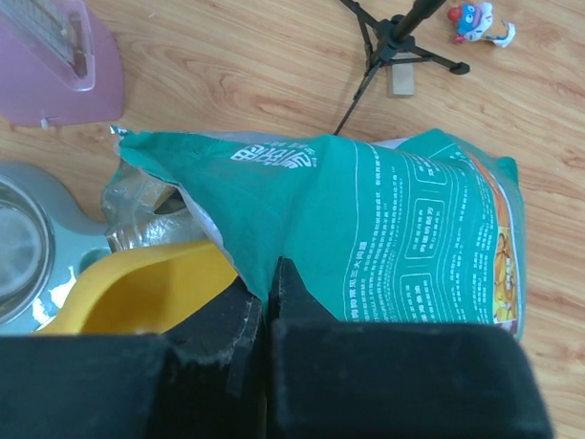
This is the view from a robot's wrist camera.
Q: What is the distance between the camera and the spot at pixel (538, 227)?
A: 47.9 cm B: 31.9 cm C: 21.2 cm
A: A
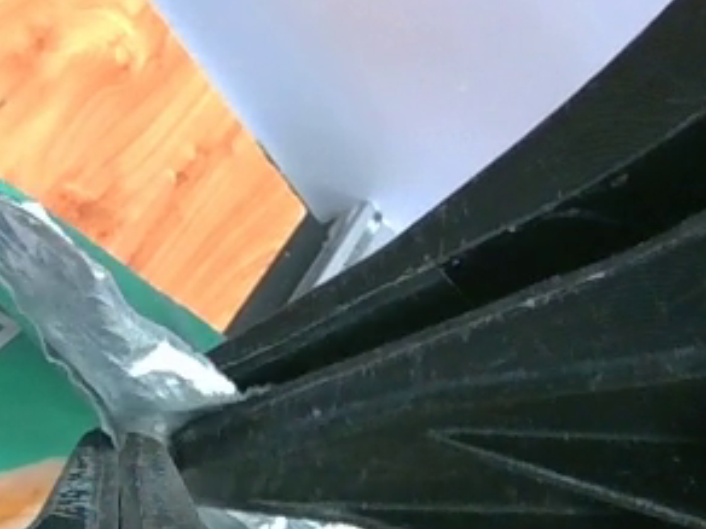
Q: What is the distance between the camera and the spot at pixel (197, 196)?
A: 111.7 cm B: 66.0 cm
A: B
